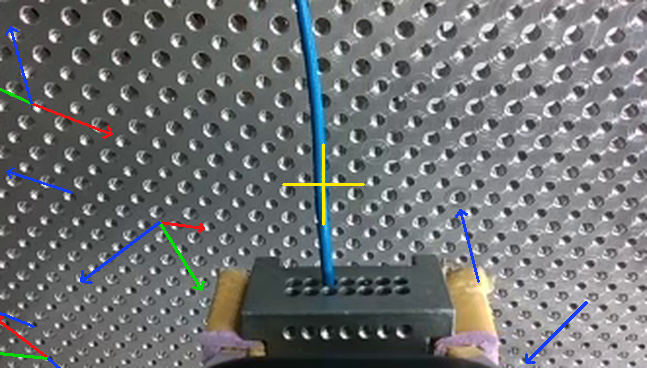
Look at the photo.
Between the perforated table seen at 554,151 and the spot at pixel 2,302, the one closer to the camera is the perforated table seen at 554,151.
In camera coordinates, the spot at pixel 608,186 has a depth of 33cm.
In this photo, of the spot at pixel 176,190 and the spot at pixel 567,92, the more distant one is the spot at pixel 176,190.
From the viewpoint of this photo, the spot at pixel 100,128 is 33cm away.
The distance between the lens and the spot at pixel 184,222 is 36cm.
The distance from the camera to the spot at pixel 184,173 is 34cm.
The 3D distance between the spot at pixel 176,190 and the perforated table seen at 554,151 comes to 22cm.
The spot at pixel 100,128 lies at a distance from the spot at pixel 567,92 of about 25cm.
